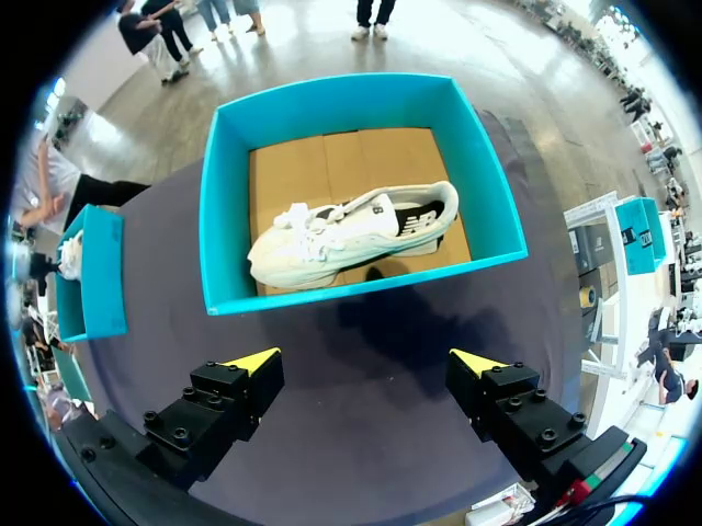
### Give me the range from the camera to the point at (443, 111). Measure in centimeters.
Around 31.1 cm.

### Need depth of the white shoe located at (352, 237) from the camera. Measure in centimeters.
Around 25.2 cm.

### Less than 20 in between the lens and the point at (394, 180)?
Yes.

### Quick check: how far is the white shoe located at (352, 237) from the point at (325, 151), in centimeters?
Around 21.4 cm.

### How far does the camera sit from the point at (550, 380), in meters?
Around 0.354 m.

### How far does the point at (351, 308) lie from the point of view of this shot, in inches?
Around 13.7 in.

